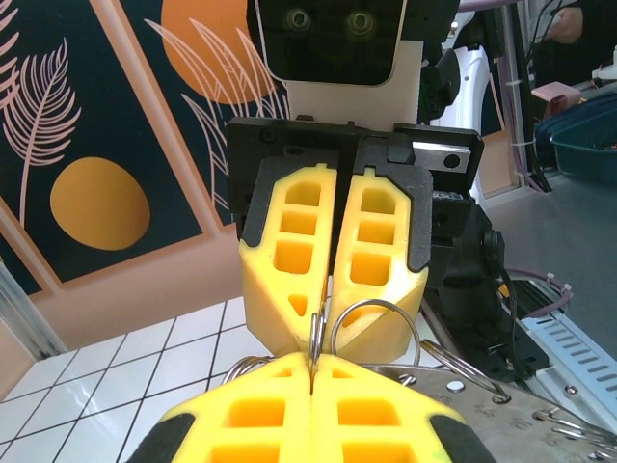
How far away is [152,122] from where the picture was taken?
0.651 metres

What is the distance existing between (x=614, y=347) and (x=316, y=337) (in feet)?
1.340

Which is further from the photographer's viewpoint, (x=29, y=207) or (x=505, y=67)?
(x=29, y=207)

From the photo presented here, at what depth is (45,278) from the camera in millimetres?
749

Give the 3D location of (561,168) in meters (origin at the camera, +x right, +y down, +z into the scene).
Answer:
(0.466, -0.119, 0.690)

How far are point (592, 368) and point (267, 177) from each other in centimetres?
38.5

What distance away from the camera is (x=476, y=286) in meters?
0.395

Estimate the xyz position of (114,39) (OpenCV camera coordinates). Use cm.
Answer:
(-30.5, -30.8, 59.9)

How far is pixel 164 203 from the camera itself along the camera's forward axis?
2.319 ft

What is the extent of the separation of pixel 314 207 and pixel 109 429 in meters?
0.526

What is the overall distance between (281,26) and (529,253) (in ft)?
1.758

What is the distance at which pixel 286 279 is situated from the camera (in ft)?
0.337

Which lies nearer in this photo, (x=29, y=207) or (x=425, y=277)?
(x=425, y=277)

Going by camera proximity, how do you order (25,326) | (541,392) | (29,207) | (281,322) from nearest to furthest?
1. (281,322)
2. (541,392)
3. (29,207)
4. (25,326)

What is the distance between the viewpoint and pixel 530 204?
0.650m

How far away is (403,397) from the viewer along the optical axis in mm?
70

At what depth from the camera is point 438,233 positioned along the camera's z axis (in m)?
0.159
